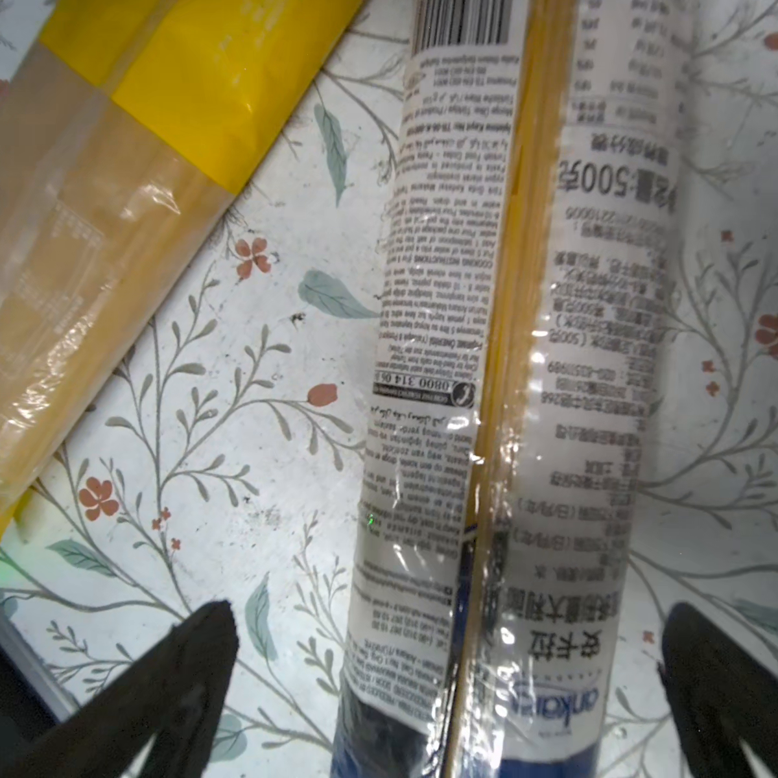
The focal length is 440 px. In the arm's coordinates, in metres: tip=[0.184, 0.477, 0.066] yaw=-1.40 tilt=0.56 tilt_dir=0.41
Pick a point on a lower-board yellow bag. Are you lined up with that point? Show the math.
Lower-board yellow bag: at (131, 131)
Going straight down, the gripper lands at: (456, 588)
Offset right in the picture ≈ -0.098 m
Offset up in the picture ≈ 0.125 m
Picture right, in the arm's axes = (cos(yaw), sin(yaw)) = (cos(-1.40), sin(-1.40)) = (0.170, -0.985)
Picture up, in the arm's axes = (-sin(yaw), cos(yaw)) = (0.985, 0.170)
Move = offset right × picture right + offset up × picture up = -0.098 × (0.170, -0.985) + 0.125 × (0.985, 0.170) = (0.106, 0.118) m
New position = tip + move = (0.184, 0.477) + (0.106, 0.118) = (0.290, 0.595) m
Distance to move = √(0.106² + 0.118²) = 0.159 m
Lined up (within 0.02 m)? 0.159 ≥ 0.02, so no
